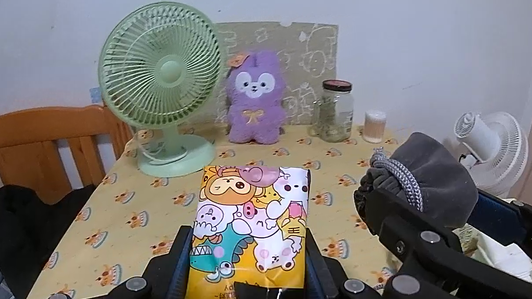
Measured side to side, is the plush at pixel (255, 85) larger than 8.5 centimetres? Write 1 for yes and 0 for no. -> 1
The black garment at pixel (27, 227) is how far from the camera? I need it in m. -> 0.60 metres
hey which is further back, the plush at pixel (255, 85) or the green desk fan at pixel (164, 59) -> the plush
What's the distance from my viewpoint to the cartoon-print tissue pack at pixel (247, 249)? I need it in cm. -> 10 centimetres
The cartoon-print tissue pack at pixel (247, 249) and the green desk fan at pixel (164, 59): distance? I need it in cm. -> 36 centimetres
